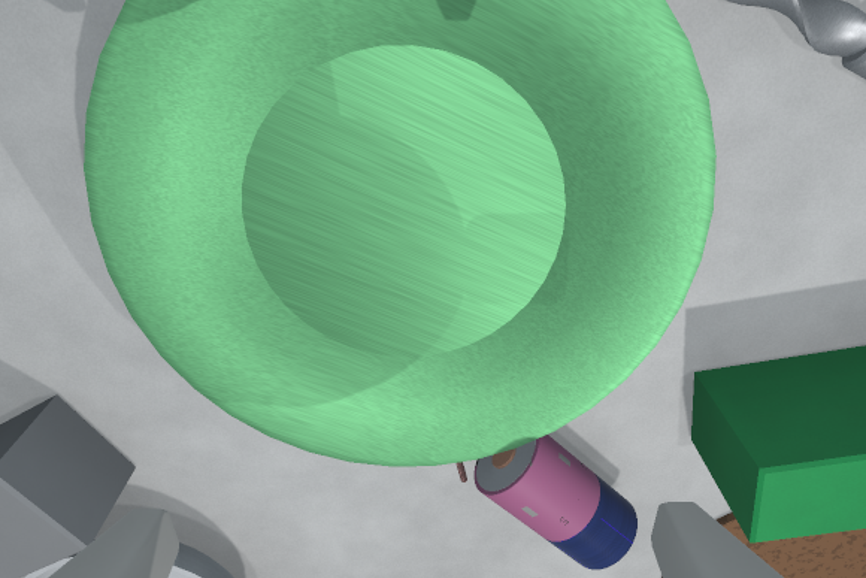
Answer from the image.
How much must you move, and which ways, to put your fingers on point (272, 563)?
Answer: Should be 7.2 centimeters to the left, 16.1 centimeters down and 11.8 centimeters forward.
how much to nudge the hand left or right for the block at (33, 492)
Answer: From here, 13.3 centimeters to the left.
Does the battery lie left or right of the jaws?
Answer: The battery? right.
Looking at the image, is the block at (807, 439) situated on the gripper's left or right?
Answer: Should be right.
